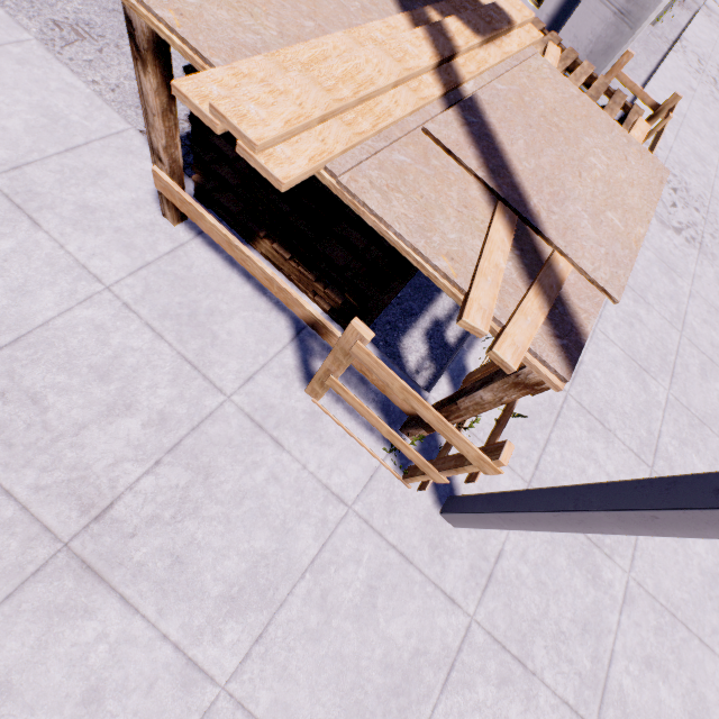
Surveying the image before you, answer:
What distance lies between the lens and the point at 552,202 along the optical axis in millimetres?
2205

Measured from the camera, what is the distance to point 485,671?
262 cm

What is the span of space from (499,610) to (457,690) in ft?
2.02

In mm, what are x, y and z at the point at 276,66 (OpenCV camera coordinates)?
(-425, -1505, 1849)

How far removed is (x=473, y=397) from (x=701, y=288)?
252 inches

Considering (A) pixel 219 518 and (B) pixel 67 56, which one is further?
(B) pixel 67 56

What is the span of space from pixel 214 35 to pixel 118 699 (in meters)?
3.53

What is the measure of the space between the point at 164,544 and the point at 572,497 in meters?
2.42

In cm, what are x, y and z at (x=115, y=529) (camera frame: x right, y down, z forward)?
(-150, 105, 221)

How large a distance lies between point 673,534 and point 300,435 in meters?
2.21

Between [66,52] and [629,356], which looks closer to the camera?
[66,52]

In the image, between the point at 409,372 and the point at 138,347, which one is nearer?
the point at 138,347

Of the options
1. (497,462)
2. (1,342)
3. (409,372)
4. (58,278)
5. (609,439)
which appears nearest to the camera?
(497,462)

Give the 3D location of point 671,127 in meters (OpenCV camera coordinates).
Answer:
(7.41, -5.52, 8.55)

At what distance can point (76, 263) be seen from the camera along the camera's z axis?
274 centimetres

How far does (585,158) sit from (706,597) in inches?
170

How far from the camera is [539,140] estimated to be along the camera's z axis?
2.46 metres

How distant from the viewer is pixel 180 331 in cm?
281

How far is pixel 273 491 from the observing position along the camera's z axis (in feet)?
8.52

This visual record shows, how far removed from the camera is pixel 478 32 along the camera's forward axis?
106 inches

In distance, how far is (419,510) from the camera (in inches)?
114

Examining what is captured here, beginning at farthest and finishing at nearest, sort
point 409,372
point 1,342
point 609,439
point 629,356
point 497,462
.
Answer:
point 629,356 > point 609,439 > point 409,372 > point 1,342 > point 497,462

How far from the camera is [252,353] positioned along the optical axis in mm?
2938
